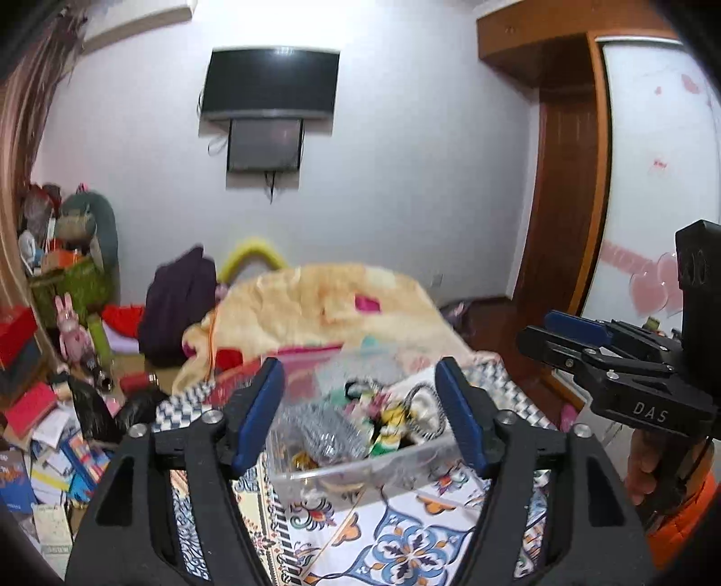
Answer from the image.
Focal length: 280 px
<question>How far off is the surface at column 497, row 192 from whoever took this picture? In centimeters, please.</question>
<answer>Around 192.5 cm.</answer>
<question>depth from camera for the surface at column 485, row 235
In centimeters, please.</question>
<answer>Around 204.2 cm.</answer>
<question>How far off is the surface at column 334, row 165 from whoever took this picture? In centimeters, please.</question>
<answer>Around 148.1 cm.</answer>
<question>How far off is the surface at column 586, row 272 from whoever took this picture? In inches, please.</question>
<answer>Around 41.1 in.</answer>
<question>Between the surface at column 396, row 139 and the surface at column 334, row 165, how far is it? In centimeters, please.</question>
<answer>Around 43.5 cm.</answer>
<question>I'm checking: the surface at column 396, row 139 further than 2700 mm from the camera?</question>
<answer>No.</answer>
